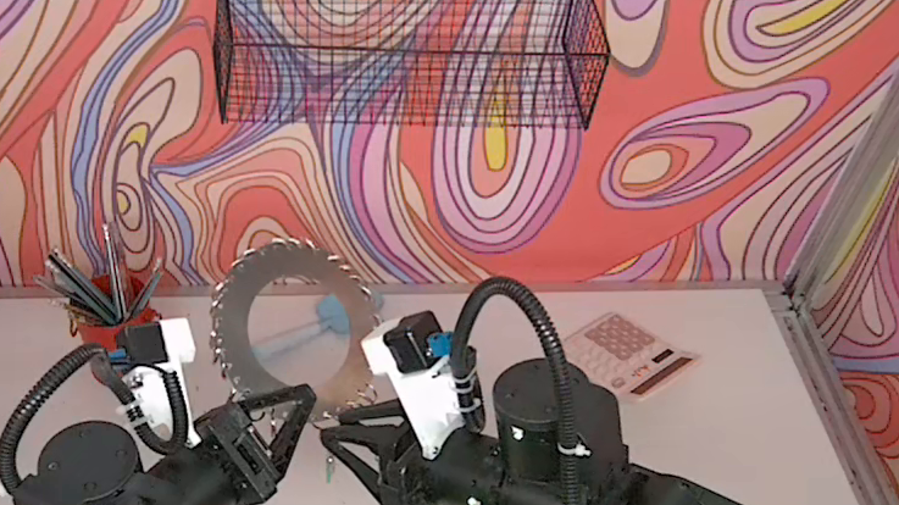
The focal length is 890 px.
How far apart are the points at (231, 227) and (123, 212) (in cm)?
14.2
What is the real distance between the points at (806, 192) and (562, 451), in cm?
88.6
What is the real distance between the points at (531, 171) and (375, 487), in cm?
65.6
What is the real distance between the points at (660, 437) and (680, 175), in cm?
34.8
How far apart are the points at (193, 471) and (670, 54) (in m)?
0.784
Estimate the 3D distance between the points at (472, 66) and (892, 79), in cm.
49.3
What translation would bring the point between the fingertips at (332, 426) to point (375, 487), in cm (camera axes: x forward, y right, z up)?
-3.8, 3.1, -4.2
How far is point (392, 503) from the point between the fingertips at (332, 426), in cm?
8.8
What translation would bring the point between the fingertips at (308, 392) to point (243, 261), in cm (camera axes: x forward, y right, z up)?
-0.6, -4.8, 9.8
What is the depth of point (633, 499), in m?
0.549
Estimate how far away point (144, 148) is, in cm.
111.8
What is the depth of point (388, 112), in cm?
109.8
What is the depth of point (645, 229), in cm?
122.4
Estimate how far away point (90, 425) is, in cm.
52.9
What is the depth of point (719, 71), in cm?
105.3
